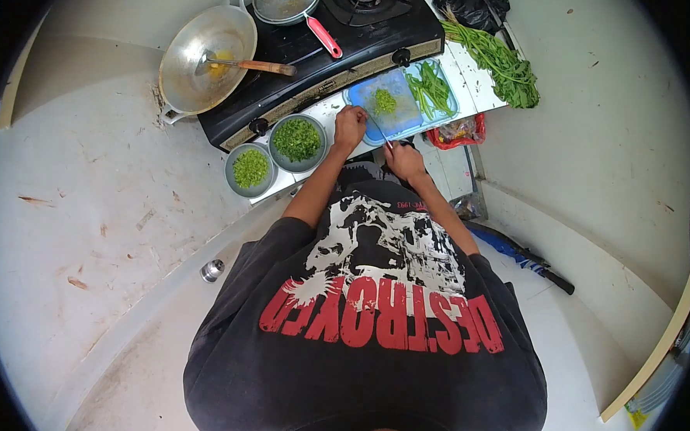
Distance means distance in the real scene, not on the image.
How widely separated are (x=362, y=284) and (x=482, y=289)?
0.552 feet

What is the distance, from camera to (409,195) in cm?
43.4

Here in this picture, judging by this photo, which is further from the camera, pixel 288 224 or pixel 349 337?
pixel 288 224

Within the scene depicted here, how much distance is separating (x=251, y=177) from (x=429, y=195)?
514 millimetres

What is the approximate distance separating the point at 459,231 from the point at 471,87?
489 mm

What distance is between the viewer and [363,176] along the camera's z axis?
1.846ft

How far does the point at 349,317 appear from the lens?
0.220 m

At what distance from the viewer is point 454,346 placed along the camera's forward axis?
0.632 ft

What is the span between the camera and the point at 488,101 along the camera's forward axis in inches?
23.49

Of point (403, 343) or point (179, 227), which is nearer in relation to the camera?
point (403, 343)

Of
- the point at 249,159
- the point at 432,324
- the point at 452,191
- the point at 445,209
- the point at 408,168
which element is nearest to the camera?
the point at 432,324

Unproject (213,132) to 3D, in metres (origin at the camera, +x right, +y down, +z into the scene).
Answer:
(-0.365, -0.235, 0.567)

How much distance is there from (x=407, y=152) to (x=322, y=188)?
9.92 inches

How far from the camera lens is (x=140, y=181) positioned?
34.2cm

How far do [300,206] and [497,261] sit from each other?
1.054 meters

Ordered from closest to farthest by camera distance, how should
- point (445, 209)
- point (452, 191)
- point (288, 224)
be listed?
point (288, 224)
point (445, 209)
point (452, 191)

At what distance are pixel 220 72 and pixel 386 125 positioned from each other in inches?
18.97

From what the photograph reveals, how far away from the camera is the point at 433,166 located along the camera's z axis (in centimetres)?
146.6

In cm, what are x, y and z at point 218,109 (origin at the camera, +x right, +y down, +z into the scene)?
(-34.0, -29.1, 53.4)

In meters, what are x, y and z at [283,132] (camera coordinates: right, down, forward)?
(-0.170, -0.233, 0.621)

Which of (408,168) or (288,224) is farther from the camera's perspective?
(408,168)

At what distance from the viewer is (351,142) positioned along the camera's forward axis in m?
0.537

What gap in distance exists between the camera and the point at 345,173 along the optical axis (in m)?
0.586
